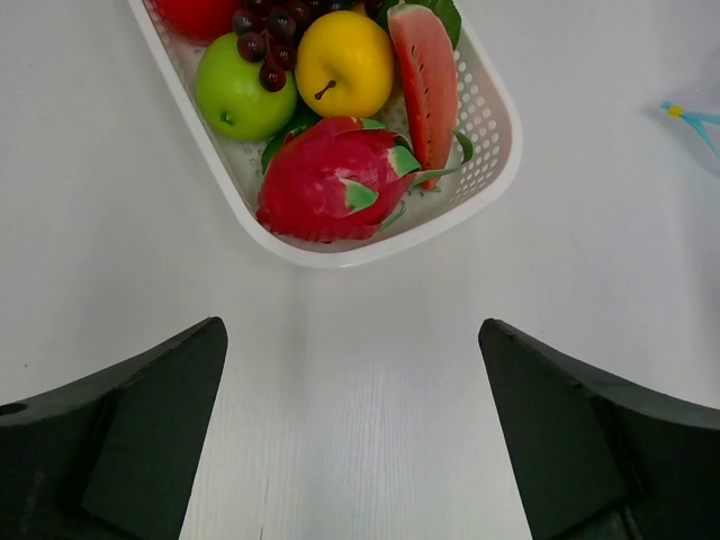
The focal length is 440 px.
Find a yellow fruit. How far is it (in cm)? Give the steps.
Position in the image: (345, 56)
Endpoints: (297, 62), (393, 65)
Apparent size = √((393 − 297)² + (65 − 62)²) = 96 px
Real size ≈ 7.0 cm
Depth = focal length × real size ÷ apparent size = 440 × 7.0 ÷ 96 = 32.1 cm
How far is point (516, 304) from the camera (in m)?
0.411
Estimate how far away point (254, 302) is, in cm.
36.9
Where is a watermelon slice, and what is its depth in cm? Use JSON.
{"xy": [423, 47], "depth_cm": 31.1}
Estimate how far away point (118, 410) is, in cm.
8.2
